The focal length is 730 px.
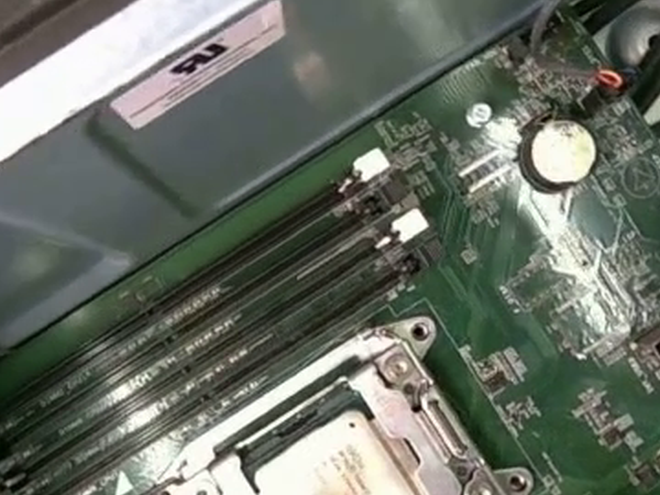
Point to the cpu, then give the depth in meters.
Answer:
(336, 486), 0.211 meters

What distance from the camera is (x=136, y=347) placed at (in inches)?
8.63

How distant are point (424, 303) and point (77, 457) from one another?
11.6 centimetres

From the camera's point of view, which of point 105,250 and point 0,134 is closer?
point 0,134

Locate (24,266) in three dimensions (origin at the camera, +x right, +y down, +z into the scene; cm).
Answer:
(-7.0, 0.4, 16.5)

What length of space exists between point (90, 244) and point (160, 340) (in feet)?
0.170

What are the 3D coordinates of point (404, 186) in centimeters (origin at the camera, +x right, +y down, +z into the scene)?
(2.1, -1.7, 20.9)

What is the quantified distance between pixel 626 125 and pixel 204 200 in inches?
5.27

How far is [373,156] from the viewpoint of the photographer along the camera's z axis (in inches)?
8.22

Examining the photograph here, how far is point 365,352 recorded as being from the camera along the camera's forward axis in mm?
220

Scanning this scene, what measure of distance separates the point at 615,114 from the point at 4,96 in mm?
200

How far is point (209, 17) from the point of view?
0.078 m

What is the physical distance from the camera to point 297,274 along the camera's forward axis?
221mm

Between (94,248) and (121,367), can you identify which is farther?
(121,367)

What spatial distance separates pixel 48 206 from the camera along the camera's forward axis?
132mm

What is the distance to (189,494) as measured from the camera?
0.696ft

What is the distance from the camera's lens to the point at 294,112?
0.581 feet

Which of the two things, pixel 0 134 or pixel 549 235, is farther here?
pixel 549 235
